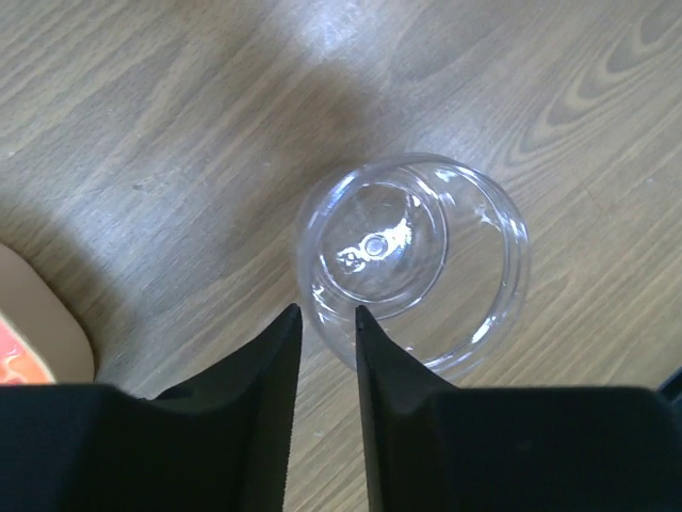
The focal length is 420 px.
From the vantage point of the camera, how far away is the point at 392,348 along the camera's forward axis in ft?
0.330

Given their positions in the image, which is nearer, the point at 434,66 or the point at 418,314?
the point at 434,66

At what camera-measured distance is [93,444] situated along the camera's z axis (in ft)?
0.113

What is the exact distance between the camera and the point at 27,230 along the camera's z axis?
0.549 ft

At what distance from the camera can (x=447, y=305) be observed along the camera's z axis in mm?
218

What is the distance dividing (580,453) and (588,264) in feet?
0.783

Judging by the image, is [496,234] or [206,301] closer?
[206,301]

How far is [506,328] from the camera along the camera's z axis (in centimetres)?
23.1

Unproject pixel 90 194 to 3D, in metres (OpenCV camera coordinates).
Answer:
(-0.104, -0.027, 0.170)

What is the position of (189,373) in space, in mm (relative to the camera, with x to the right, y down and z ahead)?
(-73, 53, 196)

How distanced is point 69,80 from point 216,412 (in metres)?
0.164

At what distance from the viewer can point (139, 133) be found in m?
0.169

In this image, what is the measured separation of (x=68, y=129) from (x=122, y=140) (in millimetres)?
19

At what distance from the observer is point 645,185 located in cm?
23.2

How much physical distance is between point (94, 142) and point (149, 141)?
0.021 m

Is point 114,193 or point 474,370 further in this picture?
point 474,370

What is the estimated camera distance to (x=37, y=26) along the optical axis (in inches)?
6.06
